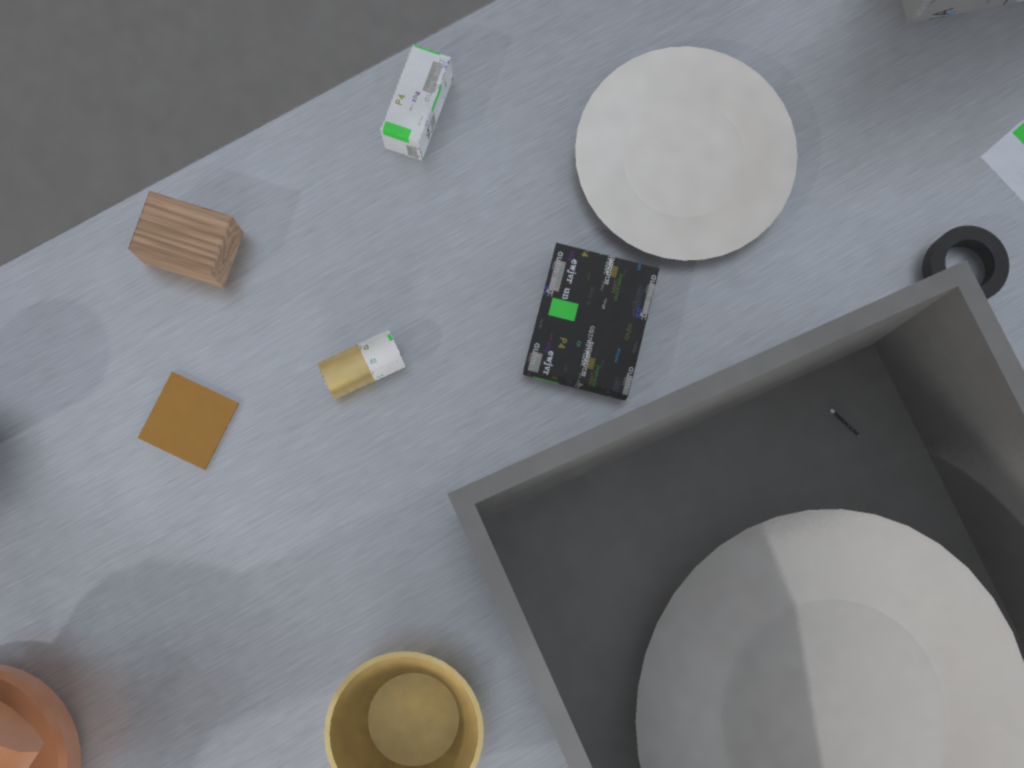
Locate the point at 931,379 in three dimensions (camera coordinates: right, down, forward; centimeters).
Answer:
(25.0, -0.3, 81.6)

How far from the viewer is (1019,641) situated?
85.9 cm

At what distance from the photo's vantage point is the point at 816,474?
2.869ft

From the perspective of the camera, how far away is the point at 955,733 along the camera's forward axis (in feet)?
2.390

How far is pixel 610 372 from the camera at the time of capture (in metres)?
0.861

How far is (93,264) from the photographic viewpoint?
895 millimetres

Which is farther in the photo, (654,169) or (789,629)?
(654,169)

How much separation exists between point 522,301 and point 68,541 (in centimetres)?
32.7

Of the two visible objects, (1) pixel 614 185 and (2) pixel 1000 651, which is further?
(1) pixel 614 185

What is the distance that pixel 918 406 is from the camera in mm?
857

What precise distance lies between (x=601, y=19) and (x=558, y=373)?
24.9 centimetres

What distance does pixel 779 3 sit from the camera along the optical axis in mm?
926

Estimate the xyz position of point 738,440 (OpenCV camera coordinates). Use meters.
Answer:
(0.145, 0.036, 0.877)

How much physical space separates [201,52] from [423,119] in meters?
1.138

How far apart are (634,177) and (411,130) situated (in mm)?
150

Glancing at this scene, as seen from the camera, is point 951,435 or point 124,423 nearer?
point 951,435

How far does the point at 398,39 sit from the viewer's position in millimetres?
1910
